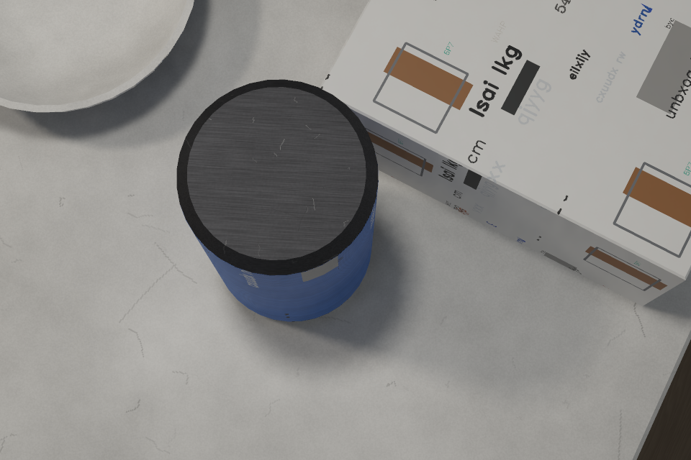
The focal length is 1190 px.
How much distance separates the camera from the spot at (x=530, y=47)?
A: 0.452 meters
B: 0.699 meters
-> A
How much distance separates the camera from the can @ (x=281, y=196)?
A: 0.384 meters
B: 0.698 meters
C: 2.308 meters
D: 1.269 meters
-> A
How much distance separates the camera from the spot at (x=68, y=349)?
A: 0.279 meters
B: 0.157 meters
C: 0.496 meters
D: 0.088 meters
-> C
How much distance separates the camera from the spot at (x=0, y=28)?
A: 0.249 meters
B: 0.521 meters
C: 1.090 meters
D: 2.280 meters
-> B
